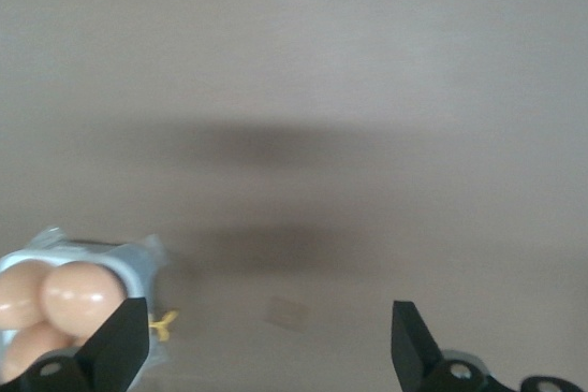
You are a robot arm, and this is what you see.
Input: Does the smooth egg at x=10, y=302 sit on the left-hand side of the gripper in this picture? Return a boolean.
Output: true
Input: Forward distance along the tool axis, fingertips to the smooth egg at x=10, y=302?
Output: 0.097 m
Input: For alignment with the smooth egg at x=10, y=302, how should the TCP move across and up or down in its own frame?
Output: left 0.175 m, then down 0.043 m
